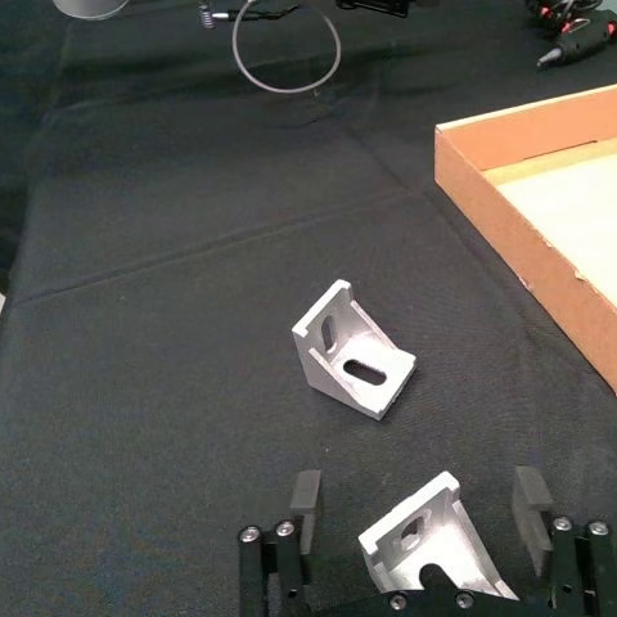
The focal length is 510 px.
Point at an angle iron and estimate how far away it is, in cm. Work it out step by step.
Pixel: (433, 554)
Opposite edges: (377, 588), (478, 536)
Span in pixels = sqrt((478 - 377)^2 + (588 - 536)^2) = 114 px
Physical span: about 3.7 cm
Depth = focal length * physical span / span in pixels = 510 * 3.7 / 114 = 16.6 cm
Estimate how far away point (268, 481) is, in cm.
20.7
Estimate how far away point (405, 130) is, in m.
0.405
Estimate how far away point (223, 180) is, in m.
0.366
